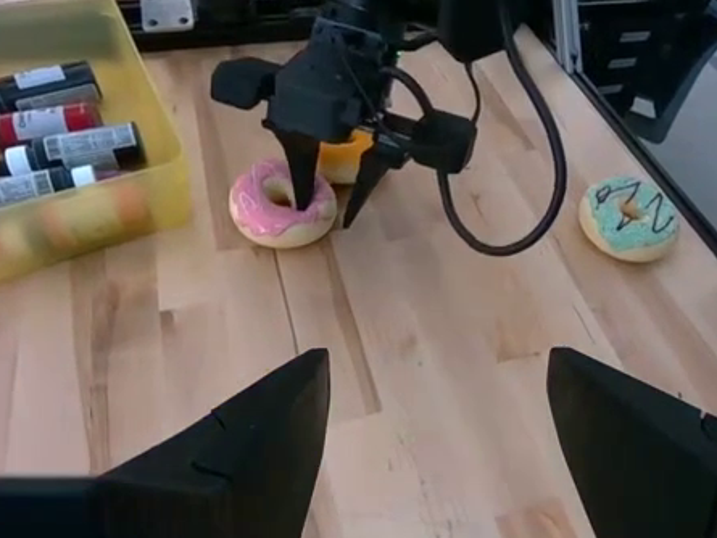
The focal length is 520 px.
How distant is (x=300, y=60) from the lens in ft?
1.04

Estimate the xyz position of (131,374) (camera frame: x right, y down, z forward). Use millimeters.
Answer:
(-145, 68, 344)

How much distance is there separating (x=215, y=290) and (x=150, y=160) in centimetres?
13.4

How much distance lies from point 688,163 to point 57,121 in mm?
1739

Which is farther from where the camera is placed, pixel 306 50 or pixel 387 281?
pixel 387 281

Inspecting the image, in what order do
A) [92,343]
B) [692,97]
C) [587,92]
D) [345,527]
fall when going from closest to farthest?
1. [345,527]
2. [92,343]
3. [587,92]
4. [692,97]

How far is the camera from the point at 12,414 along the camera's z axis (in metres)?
0.33

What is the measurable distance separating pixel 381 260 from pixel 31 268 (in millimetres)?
250

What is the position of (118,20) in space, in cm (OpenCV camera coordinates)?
(-21.3, -22.1, 47.9)

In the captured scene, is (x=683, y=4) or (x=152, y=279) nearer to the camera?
(x=152, y=279)

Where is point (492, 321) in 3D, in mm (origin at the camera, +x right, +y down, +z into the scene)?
(98, 38, 376)

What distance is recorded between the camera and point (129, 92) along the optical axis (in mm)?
485

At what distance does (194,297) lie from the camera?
1.248 ft

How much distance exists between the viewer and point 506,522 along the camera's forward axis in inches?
11.66

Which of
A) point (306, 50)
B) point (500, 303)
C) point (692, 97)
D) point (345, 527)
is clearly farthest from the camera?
point (692, 97)

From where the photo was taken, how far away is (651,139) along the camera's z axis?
1.27 metres

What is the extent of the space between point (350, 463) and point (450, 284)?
152 mm

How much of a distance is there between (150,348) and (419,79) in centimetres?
37.8

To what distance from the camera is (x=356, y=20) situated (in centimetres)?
32.4

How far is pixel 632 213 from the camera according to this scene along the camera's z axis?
0.41 metres

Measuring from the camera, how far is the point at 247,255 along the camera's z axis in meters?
0.40

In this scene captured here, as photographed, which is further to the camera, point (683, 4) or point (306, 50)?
point (683, 4)

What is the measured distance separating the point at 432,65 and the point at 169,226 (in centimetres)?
33.2
